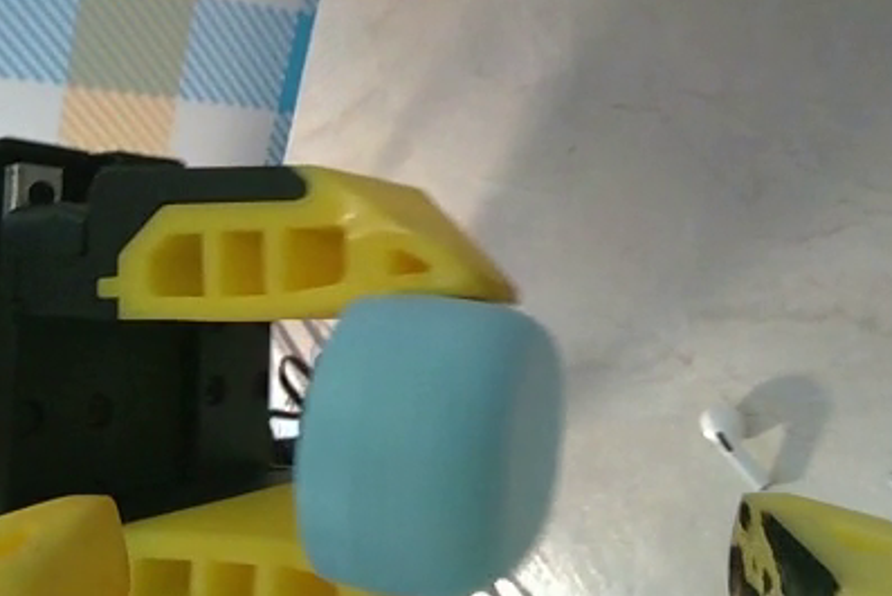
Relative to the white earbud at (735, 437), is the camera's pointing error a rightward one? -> No
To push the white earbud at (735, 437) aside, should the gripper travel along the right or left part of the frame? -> Right
